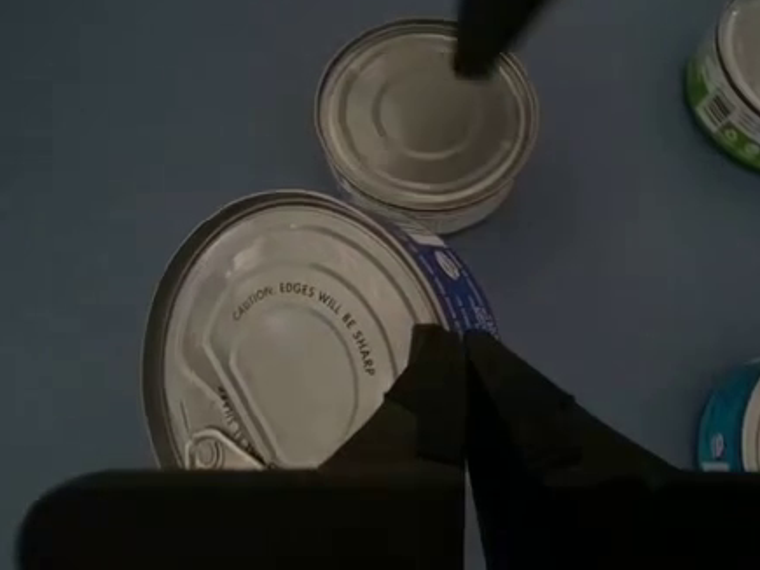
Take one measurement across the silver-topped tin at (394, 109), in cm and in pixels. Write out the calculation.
Physical size ≈ 8.3 cm
Edge pixels: (325, 72), (516, 173)
Apparent size = √((516 - 325)² + (173 - 72)²) = 216 px
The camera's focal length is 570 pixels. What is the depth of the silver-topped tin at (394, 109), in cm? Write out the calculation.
Depth = focal length · physical size / apparent size = 570 · 8.3 / 216 = 21.9 cm
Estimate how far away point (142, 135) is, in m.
0.24
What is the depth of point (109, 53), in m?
0.26
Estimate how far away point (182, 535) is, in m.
0.04
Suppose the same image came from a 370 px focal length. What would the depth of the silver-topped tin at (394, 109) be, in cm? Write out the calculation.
Depth = focal length · physical size / apparent size = 370 · 8.3 / 216 = 14.2 cm
